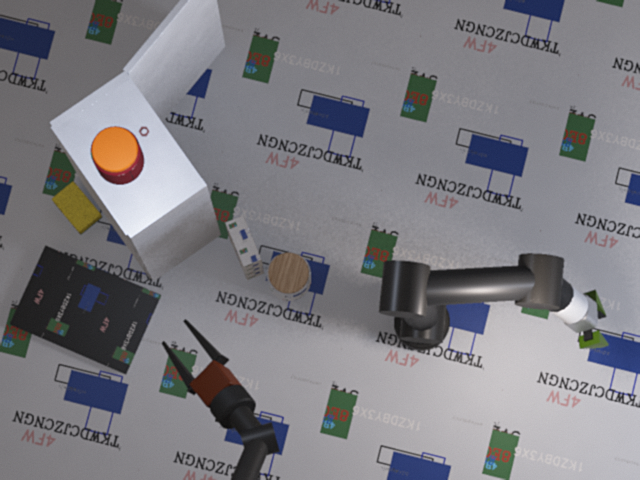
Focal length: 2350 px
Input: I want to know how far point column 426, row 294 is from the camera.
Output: Estimated at 416 cm.
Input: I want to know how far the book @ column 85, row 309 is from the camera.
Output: Estimated at 462 cm.
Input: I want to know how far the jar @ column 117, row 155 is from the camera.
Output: Estimated at 400 cm.
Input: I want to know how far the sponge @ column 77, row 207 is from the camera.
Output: Estimated at 463 cm.
